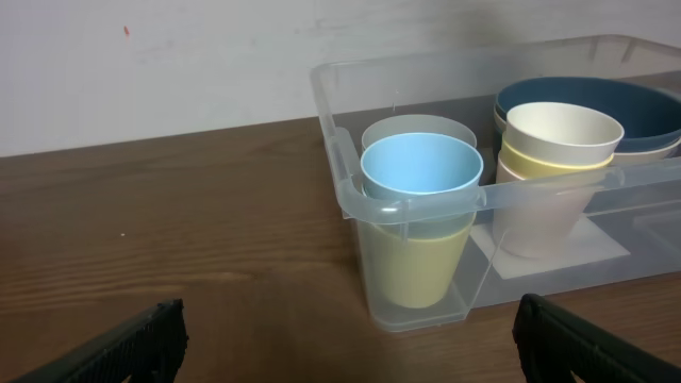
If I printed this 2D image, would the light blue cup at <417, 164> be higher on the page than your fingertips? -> yes
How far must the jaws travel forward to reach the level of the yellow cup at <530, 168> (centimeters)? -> around 16.5 cm
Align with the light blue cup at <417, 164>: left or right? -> right
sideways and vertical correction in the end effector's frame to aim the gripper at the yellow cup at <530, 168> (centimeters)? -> right by 13.9 cm, then down by 2.4 cm
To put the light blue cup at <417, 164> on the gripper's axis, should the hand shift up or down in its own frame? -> down
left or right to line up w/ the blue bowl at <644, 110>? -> right
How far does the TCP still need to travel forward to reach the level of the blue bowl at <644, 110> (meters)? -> around 0.289 m
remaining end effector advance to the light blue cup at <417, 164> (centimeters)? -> around 16.9 cm
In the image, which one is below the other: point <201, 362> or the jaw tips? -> point <201, 362>
